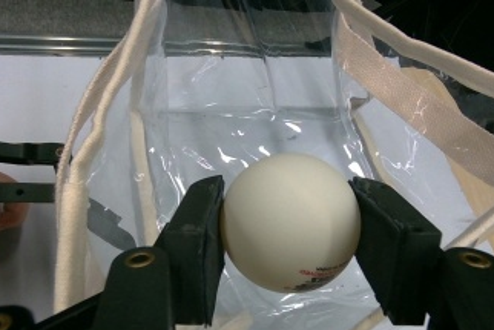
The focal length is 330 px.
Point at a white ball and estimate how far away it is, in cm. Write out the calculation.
Position in the image: (290, 212)
Edge pixels: (221, 223), (359, 223)
Span in the image = 359 - 221 = 138 px
Real span ≈ 3.7 cm
Distance = focal length · real span / span in the image = 330 · 3.7 / 138 = 8.8 cm
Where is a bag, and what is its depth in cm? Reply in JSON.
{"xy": [203, 102], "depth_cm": 34.0}
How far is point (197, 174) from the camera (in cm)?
30.7
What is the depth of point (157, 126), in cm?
31.5
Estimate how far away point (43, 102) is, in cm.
29.7
